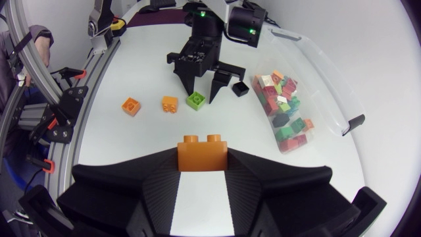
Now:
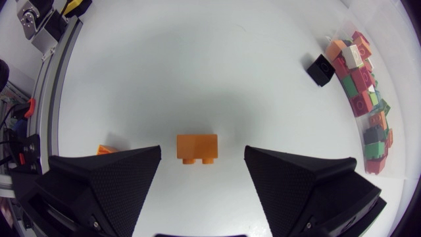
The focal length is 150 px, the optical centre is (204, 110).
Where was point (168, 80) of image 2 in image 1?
[165, 84]
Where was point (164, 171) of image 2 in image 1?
[154, 115]
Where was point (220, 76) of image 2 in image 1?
hidden
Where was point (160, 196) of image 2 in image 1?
[148, 125]
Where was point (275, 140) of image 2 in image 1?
[205, 112]
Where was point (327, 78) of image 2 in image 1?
[240, 91]
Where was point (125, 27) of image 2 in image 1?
[149, 57]
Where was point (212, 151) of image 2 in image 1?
[176, 105]
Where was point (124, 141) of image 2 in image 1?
[139, 102]
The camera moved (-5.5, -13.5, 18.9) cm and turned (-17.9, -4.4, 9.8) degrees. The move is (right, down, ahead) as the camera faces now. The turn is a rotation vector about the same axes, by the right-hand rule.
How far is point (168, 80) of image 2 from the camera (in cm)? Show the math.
In image 1: (165, 84)
Lens distortion: small
With the camera's turn undone = (165, 84) rotated by (17.9, 4.4, -9.8) degrees = (165, 39)
Shift in y = 39 - 80 = -41 px
Pixels from centre = 39 - 110 = -71 px
Depth = (focal length · move down - pixels from centre · move ahead) / shift = (150 · (-13.5) - (-71) · 18.9) / (-41) = (-2025 - (-1341.9)) / (-41) = -683.1 / (-41) = 16.7 cm
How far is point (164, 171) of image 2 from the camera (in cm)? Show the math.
In image 1: (154, 115)
Lens distortion: too large to triangulate
Depth by eye ≈ 13.6 cm
